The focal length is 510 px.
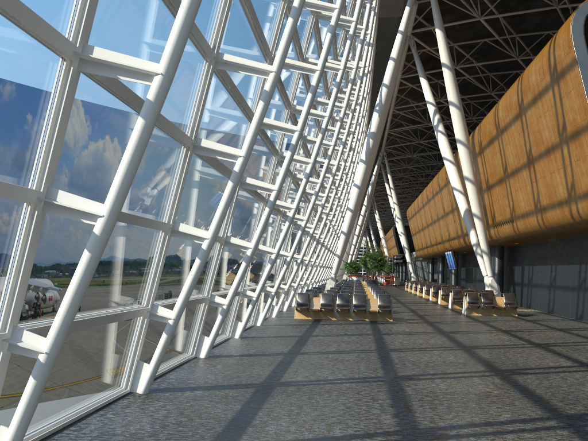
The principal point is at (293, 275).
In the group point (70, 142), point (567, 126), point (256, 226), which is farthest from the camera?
point (567, 126)

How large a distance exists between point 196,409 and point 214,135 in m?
3.93

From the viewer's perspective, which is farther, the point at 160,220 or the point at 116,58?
the point at 160,220

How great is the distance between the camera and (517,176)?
18284 millimetres

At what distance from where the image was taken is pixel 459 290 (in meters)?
22.6

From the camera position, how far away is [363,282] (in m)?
43.7

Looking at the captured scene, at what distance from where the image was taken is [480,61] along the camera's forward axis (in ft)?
126

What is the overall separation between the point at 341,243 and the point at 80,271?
68.3 ft

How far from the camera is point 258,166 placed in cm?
1055

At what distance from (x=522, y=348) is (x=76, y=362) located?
9.35 m

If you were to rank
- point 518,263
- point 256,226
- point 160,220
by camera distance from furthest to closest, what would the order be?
point 518,263, point 256,226, point 160,220

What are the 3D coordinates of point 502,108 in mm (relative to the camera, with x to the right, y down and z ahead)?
(7501, -6026, 18243)

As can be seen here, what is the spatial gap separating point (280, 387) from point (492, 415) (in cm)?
277

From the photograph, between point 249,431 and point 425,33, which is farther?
point 425,33

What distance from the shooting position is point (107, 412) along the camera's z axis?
5.74 m

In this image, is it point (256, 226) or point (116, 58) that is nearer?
point (116, 58)

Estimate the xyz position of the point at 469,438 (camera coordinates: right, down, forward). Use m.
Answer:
(1.73, 1.61, 4.99)

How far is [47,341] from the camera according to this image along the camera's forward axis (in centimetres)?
384

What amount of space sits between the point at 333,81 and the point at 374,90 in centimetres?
1852

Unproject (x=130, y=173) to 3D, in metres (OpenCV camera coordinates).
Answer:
(-1.22, -0.76, 3.77)

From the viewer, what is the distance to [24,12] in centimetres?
320

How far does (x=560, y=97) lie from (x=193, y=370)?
12154 mm

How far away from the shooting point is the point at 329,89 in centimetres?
1705
